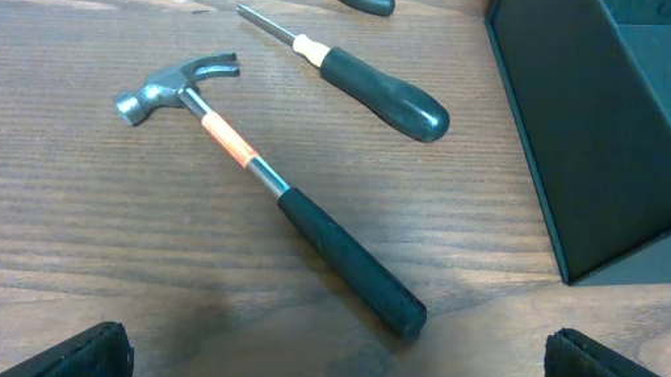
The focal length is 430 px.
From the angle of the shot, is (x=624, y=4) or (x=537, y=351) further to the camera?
(x=624, y=4)

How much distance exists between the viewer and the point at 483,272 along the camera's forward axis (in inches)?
7.54

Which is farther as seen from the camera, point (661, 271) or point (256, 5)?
point (256, 5)

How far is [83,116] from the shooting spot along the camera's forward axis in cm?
22.1

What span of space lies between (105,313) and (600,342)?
0.208 m

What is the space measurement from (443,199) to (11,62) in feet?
0.802

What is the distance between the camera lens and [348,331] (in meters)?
0.175

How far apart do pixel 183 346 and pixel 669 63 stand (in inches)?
12.67

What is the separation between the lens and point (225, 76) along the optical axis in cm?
24.0

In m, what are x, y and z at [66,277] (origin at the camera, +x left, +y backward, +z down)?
(0.113, -0.179, 0.038)

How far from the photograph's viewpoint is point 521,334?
0.178 m

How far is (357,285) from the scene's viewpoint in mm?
177

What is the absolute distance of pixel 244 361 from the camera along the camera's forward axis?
0.546ft

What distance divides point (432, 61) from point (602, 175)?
12.0 cm

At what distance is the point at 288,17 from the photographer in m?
0.269

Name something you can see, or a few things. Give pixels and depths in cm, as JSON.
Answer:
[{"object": "black-handled screwdriver", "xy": [370, 82], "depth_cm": 22.5}, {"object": "hammer", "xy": [273, 191], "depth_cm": 19.9}]

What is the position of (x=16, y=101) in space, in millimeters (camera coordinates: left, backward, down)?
(166, -222, -45)

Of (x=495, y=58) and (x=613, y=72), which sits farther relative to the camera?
(x=495, y=58)
